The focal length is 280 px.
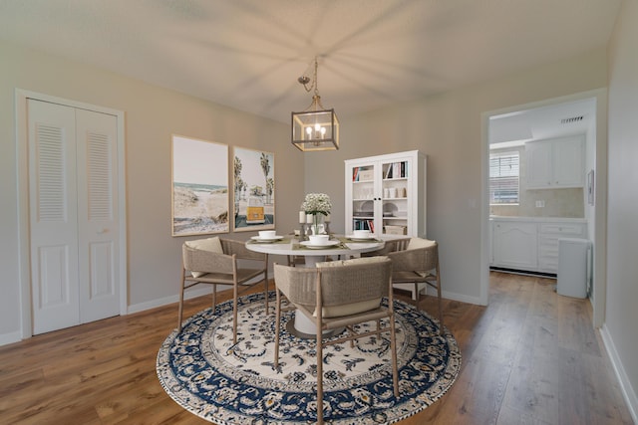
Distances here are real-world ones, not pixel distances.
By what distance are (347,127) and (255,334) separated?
326cm

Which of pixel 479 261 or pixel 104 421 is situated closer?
pixel 104 421

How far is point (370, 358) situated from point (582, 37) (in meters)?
3.18

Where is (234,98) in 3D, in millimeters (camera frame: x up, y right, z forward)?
(1484, -1090, 3562)

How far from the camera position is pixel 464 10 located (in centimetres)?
197

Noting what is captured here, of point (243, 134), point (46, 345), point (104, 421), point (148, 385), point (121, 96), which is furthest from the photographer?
point (243, 134)

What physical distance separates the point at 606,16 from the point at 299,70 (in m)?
2.48

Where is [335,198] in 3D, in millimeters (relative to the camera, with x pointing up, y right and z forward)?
(231, 272, 4551)

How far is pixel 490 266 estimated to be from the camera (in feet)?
16.5

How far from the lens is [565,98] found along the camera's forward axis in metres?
2.71

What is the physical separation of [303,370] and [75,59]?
3.47 metres

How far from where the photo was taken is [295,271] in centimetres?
156

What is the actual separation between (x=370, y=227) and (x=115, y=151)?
10.3 ft

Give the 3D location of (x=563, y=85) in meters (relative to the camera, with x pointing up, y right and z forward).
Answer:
(1.26, 2.42, 2.72)

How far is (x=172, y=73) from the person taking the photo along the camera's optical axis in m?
2.91

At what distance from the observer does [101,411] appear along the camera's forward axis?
1534 millimetres

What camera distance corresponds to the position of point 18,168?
94.2 inches

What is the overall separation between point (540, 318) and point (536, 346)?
76cm

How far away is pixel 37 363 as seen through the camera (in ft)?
6.68

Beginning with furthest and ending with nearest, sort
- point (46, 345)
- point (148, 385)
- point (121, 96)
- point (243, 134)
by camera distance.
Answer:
point (243, 134) → point (121, 96) → point (46, 345) → point (148, 385)

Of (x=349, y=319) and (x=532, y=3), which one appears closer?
(x=349, y=319)

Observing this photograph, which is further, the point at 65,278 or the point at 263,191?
the point at 263,191

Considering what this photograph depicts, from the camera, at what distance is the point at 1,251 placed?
2.33 metres
